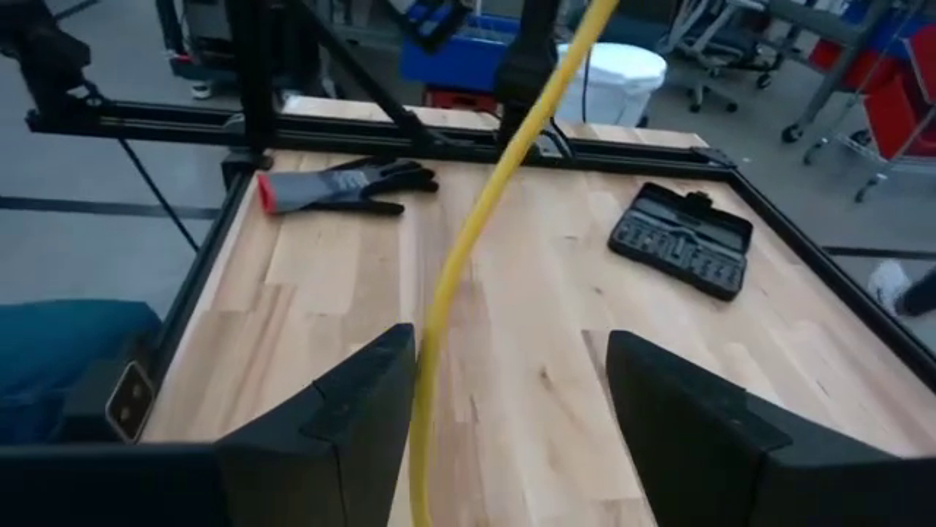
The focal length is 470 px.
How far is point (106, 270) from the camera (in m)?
1.426
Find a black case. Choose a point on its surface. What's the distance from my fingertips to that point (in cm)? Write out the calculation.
Where the fingertips would meet: pixel (516, 346), depth ~ 10.9 cm
Black case: pixel (677, 234), depth ~ 59.3 cm
Ahead = object depth - fingertip depth = 59.3 - 10.9 = 48.4 cm
Right of the fingertips ~ 25.0 cm
Down from the fingertips ~ -5.7 cm
Distance = sqrt(ahead**2 + right**2 + down**2) = sqrt(48.4**2 + 25.0**2 + (-5.7)**2) = 54.8 cm
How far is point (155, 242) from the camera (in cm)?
154.6
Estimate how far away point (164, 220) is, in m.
1.628
